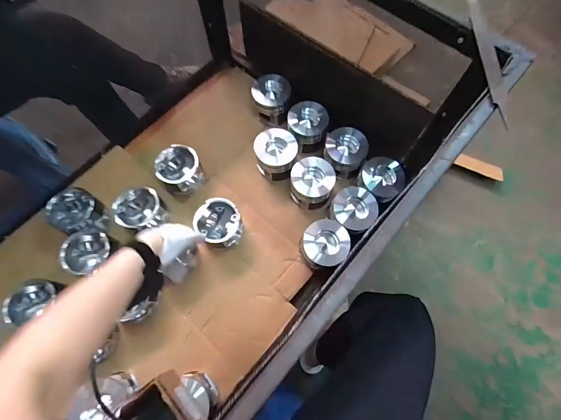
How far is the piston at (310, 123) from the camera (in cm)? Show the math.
Endpoints: (308, 100), (308, 152)
True size ≈ 14.6 cm
Apparent size = 152 − 100 = 52 px
Focal length ≈ 320 px
Distance = focal length × true size ÷ apparent size = 320 × 14.6 ÷ 52 = 89.8 cm
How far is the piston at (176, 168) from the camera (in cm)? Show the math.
Endpoints: (153, 168), (202, 168)
True size ≈ 13.5 cm
Apparent size = 202 − 153 = 49 px
Distance = focal length × true size ÷ apparent size = 320 × 13.5 ÷ 49 = 88.2 cm
